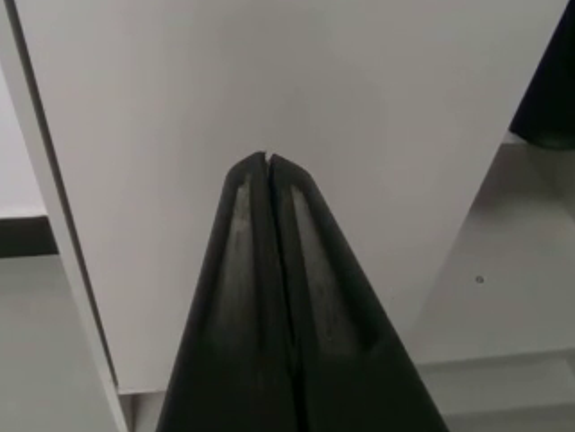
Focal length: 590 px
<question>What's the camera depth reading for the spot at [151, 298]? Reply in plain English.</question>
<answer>It's about 15.1in away.</answer>
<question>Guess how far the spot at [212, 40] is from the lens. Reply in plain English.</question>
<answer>9.8in, roughly.</answer>
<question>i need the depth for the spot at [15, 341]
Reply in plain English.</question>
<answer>Maybe 26.1in.</answer>
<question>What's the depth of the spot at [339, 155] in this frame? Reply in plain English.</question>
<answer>Roughly 12.6in.</answer>
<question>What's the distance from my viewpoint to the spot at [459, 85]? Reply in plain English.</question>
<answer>11.8in.</answer>
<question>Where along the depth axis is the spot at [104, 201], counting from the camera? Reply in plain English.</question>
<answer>Close to 12.1in.</answer>
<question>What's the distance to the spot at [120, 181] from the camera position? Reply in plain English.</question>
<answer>The depth is 11.8in.</answer>
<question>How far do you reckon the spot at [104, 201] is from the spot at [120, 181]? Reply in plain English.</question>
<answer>Straight line: 0.7in.</answer>
